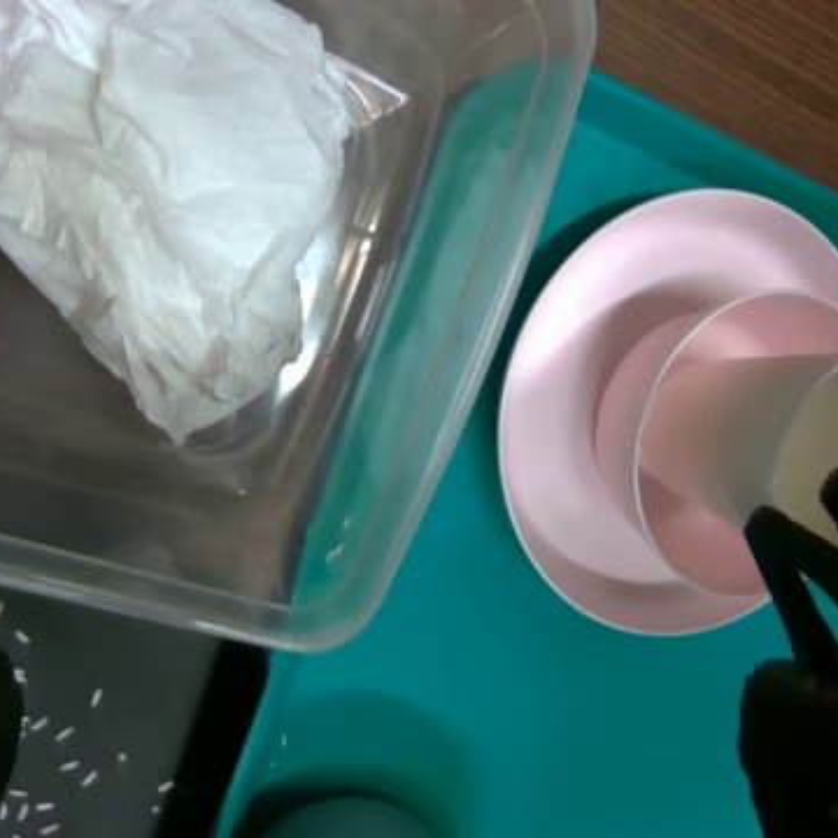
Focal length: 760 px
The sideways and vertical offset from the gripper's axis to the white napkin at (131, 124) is 0.074 meters left and 0.053 meters up.
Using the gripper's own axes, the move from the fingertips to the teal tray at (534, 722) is 0.068 meters right, 0.199 meters down and 0.175 meters forward.
